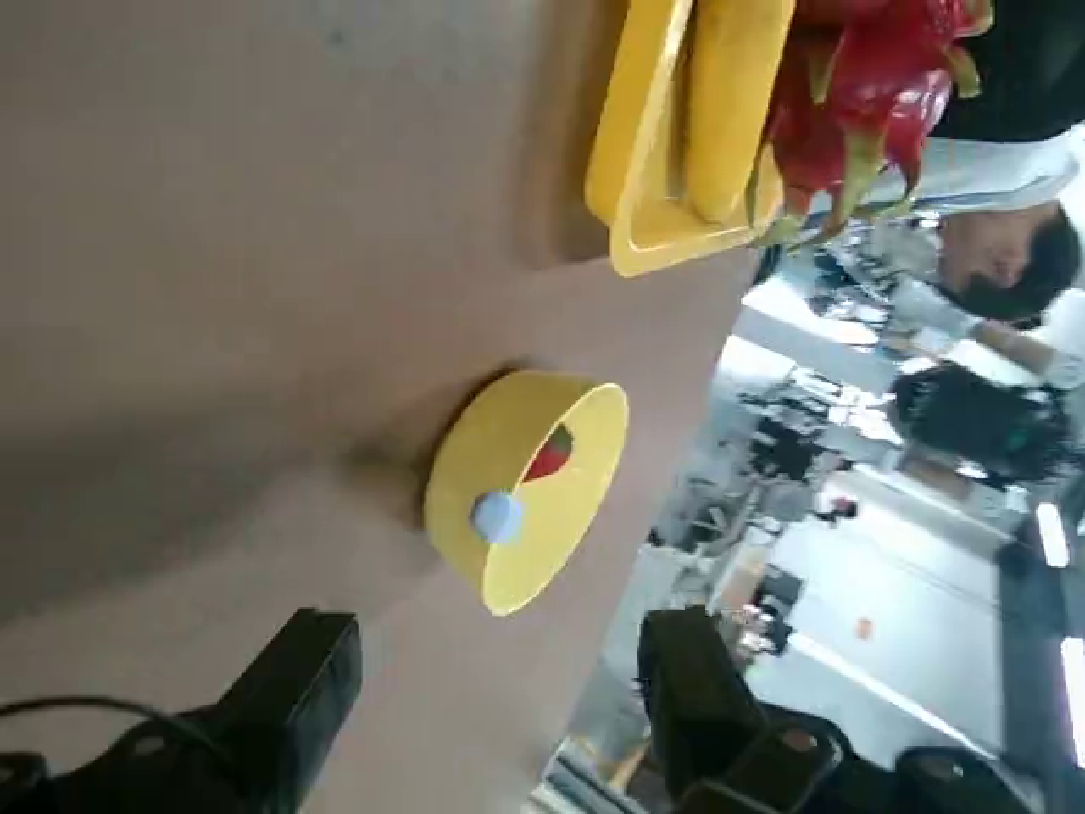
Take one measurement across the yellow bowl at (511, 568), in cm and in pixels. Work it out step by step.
True size: about 10.0 cm
Edge pixels: (460, 572), (582, 377)
Size in pixels = sqrt((582 - 460)^2 + (572 - 377)^2) = 230 px
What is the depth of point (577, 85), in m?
0.253
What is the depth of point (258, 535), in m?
0.216
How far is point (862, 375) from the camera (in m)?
2.079
